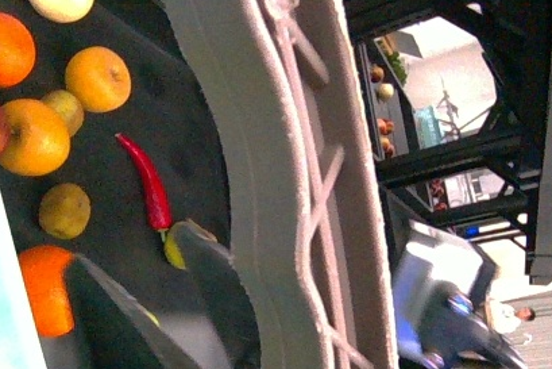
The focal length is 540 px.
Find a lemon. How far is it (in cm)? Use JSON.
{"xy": [64, 208], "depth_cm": 60.1}
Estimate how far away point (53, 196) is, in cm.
60.5
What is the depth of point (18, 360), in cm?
22.8
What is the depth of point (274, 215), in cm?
6.2
